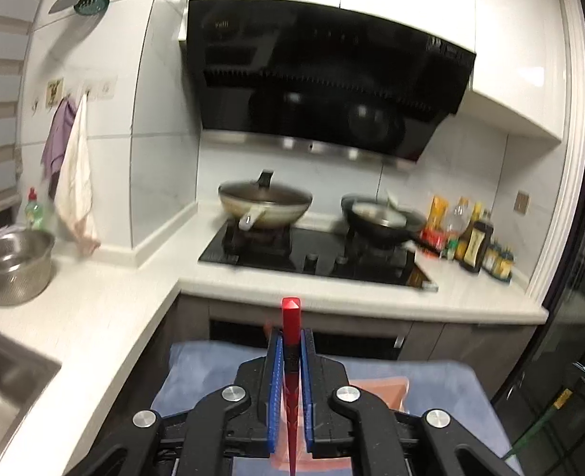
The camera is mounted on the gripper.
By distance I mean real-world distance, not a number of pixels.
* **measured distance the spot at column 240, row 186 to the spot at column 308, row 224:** 41.2 cm
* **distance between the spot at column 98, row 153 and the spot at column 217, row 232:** 52.8 cm
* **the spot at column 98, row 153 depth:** 61.3 cm
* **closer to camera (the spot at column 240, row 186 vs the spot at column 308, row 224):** the spot at column 240, row 186
